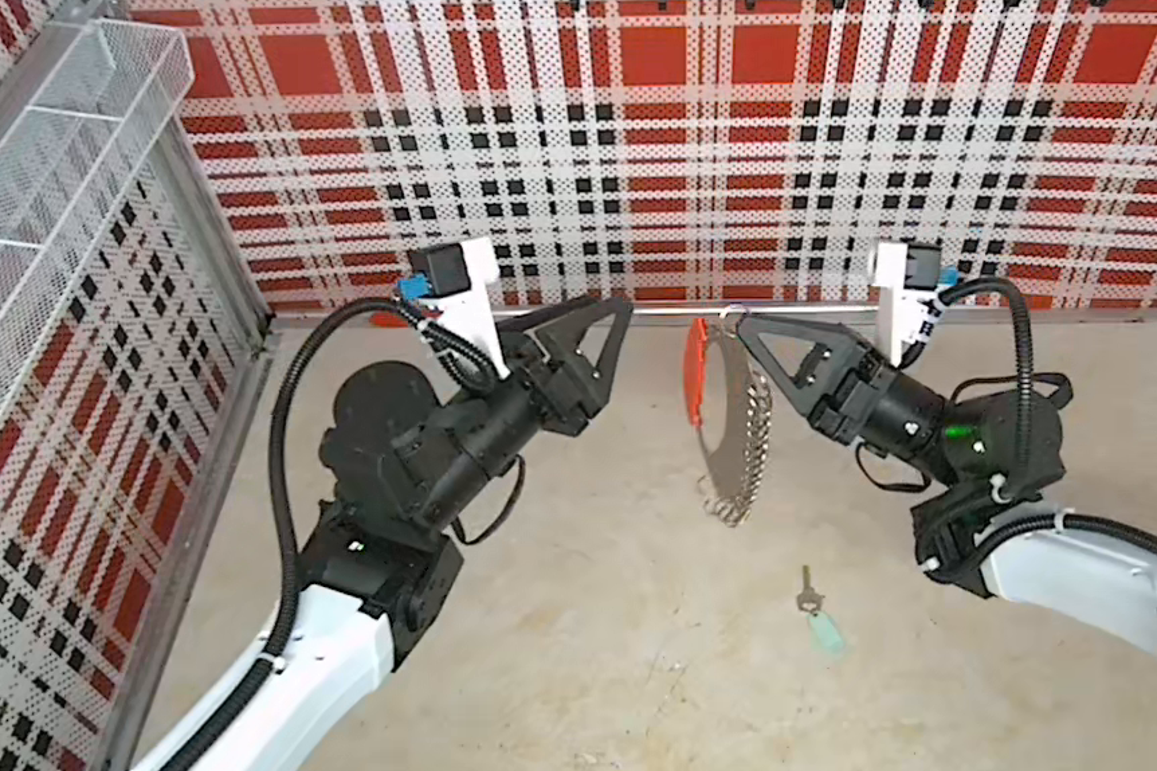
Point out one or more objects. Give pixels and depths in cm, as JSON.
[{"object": "small key with teal tag", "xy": [810, 599], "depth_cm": 99.3}]
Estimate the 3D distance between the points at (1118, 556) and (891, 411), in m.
0.178
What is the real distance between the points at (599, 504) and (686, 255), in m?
0.365
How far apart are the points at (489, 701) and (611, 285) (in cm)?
57.5
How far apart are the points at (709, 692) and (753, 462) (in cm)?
30.3
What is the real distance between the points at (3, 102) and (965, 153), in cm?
93.9
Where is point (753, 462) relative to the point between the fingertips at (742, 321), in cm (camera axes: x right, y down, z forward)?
0.9, 10.2, 1.9
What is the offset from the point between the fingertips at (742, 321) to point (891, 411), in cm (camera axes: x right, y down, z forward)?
10.5, 6.4, -0.8
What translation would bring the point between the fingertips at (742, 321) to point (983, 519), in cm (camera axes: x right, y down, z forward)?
16.7, 13.9, -1.7
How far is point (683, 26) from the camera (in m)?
0.997
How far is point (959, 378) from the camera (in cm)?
69.6
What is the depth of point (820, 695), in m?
0.928
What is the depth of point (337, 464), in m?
0.546
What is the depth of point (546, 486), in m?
1.071
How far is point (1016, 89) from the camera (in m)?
1.057
